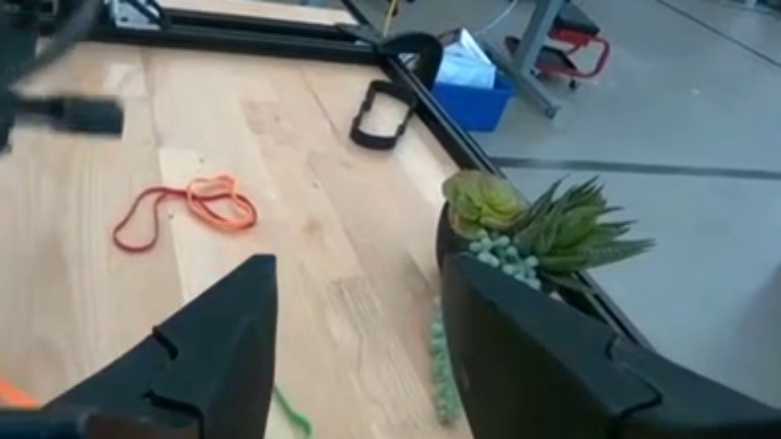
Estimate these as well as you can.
Quick check: width of the plant at pixel column 483, row 202?
0.052 metres.
Depth estimate for the plant at pixel column 483, row 202, please.
0.454 metres.
